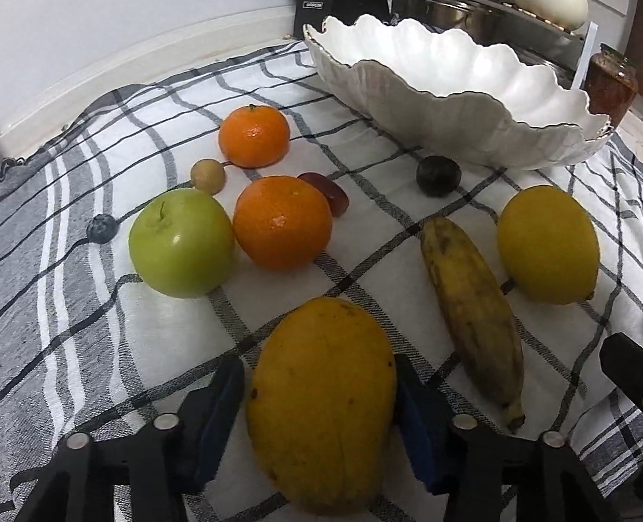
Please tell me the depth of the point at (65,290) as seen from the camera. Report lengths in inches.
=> Roughly 5.7 inches
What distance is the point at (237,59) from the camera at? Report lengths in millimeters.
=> Roughly 359 millimeters
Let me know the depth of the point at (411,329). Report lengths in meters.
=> Roughly 0.137 meters
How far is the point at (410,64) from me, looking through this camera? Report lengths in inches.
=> Roughly 12.4 inches
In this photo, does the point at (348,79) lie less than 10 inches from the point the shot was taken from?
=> Yes
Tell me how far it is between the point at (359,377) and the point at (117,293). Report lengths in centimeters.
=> Roughly 13.1 centimeters
